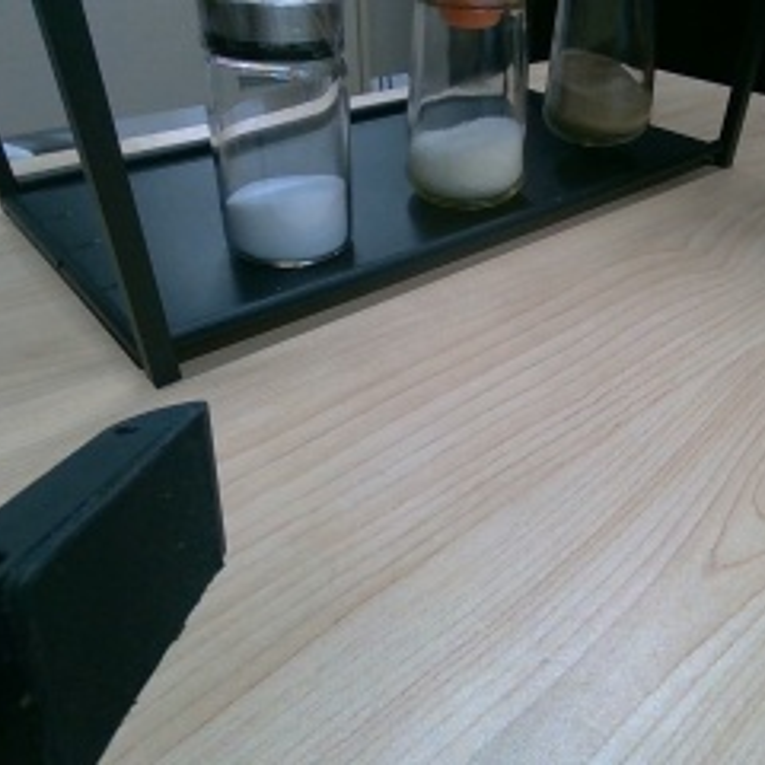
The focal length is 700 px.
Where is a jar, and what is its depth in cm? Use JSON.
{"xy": [272, 39], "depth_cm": 26.0}
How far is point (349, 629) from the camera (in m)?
0.180
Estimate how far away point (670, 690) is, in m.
0.170
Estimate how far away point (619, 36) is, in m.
0.400
